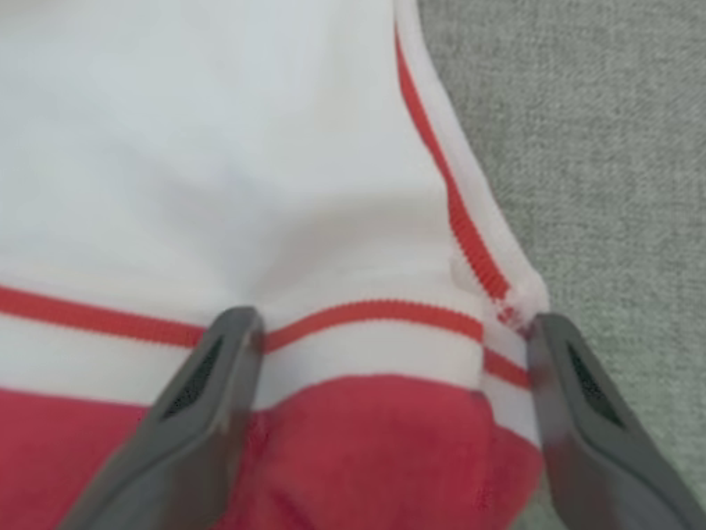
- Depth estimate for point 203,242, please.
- 0.101m.
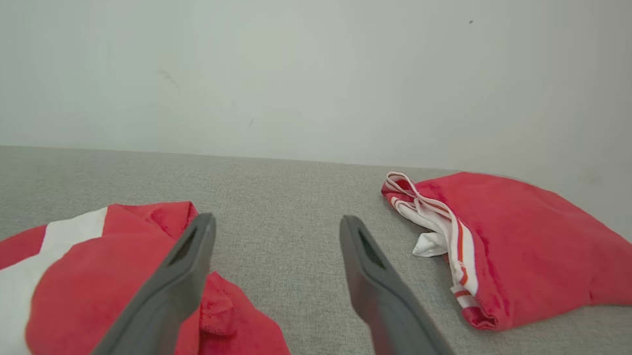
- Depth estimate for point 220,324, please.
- 0.155m.
